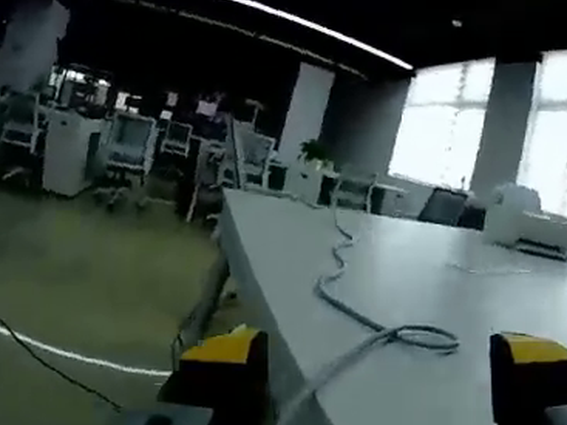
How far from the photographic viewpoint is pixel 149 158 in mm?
3081

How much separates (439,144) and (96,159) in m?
4.151

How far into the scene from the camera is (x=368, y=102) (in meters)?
5.367

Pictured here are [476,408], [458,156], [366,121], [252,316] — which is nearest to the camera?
[476,408]

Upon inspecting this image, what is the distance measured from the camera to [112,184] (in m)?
3.433

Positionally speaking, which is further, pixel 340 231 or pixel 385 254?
pixel 340 231

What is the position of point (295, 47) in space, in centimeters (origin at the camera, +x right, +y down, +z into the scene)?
(8.4, -272.9, 495.7)

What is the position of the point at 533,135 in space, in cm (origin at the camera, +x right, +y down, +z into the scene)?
(249.1, -77.2, 250.6)

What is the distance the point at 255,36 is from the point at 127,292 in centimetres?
464.3

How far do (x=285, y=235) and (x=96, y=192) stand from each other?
3.338 m

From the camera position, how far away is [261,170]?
10.131 feet

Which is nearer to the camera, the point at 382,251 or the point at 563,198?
the point at 382,251

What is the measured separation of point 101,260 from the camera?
1.865 metres

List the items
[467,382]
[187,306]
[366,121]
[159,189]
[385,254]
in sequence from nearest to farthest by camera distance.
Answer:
1. [467,382]
2. [385,254]
3. [187,306]
4. [159,189]
5. [366,121]

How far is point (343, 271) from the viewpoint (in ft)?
1.586

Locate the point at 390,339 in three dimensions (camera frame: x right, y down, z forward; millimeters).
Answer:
(100, 130, 298)

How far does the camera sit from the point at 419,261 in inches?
24.44

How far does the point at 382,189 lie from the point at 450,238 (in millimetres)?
2663

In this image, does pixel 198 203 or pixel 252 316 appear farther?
pixel 198 203

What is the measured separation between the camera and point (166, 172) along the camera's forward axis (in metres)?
5.085

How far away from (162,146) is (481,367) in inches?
208.20

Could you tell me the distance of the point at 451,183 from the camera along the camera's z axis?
11.712 ft

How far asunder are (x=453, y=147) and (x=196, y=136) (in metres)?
3.935
